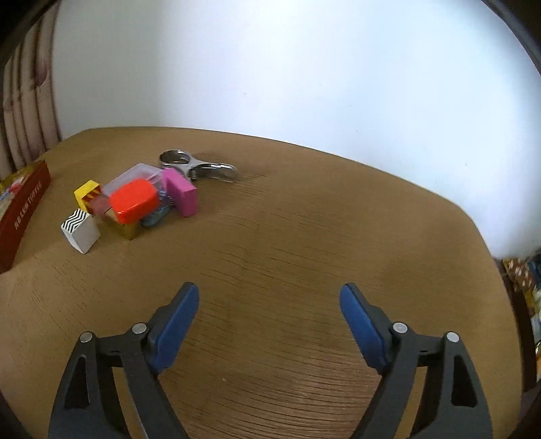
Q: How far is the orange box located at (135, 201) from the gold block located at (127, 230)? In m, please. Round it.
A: Approx. 0.04 m.
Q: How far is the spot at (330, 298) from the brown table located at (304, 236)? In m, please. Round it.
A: Approx. 0.06 m.
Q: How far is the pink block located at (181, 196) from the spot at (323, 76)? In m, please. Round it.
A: Approx. 0.31 m.
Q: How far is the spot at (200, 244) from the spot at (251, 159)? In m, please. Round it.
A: Approx. 0.17 m.
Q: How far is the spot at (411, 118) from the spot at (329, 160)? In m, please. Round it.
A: Approx. 0.19 m.
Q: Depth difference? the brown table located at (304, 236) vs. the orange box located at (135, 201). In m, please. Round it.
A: Approx. 0.04 m.
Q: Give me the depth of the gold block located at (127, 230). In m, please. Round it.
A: Approx. 0.15 m.
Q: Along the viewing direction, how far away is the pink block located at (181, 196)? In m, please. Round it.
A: Approx. 0.17 m.
